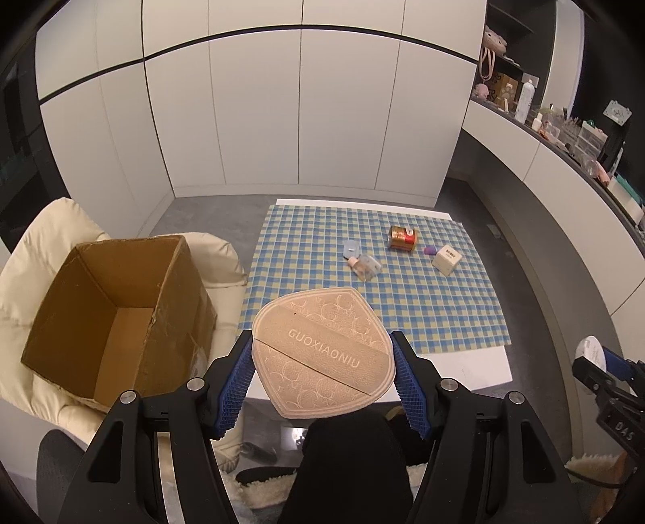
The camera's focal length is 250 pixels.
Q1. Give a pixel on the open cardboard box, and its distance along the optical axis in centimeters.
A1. [117, 319], 45.4 cm

